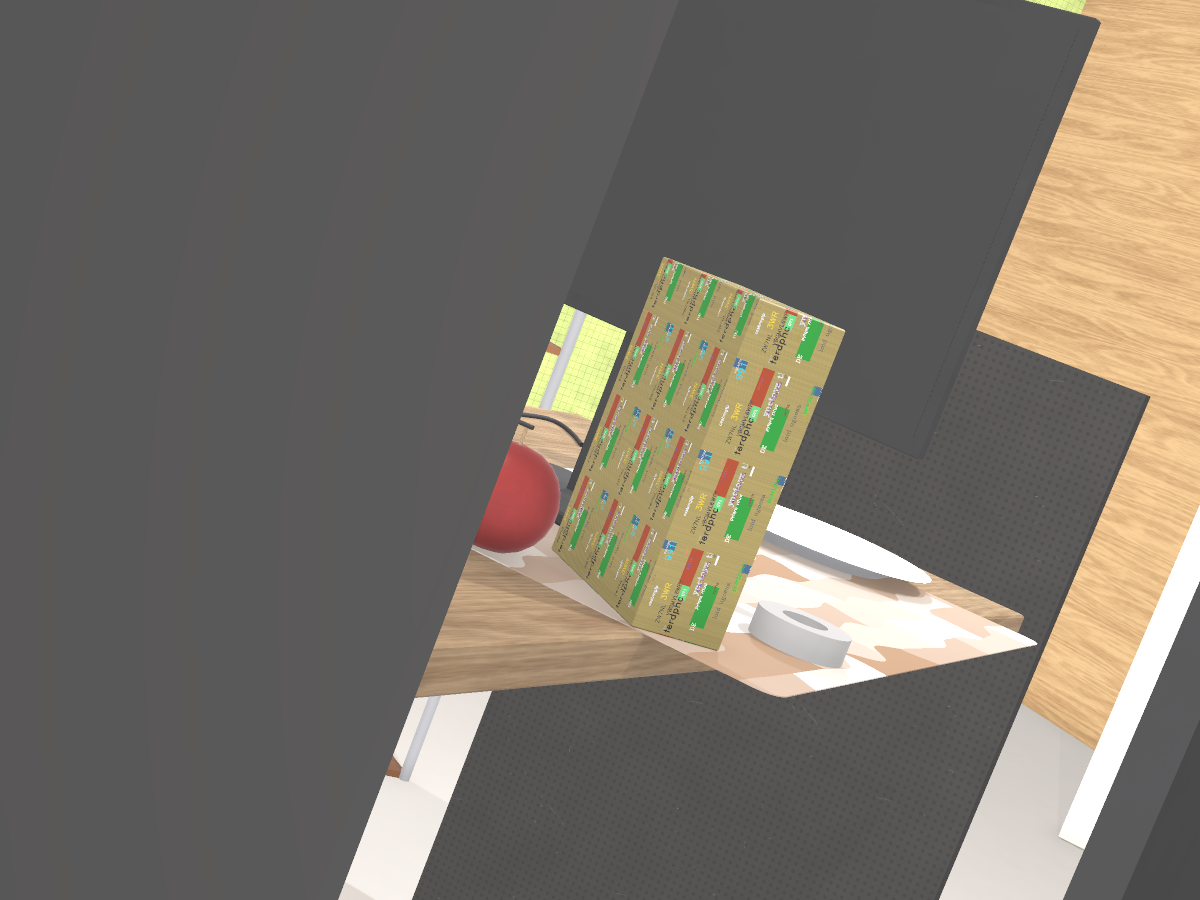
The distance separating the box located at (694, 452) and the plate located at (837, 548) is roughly 0.7 meters.
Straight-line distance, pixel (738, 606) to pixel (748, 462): 0.2 meters.
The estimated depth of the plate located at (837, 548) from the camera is 1.8 meters.
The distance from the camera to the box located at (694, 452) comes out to 1.1 meters.
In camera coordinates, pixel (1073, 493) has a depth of 1.9 meters.
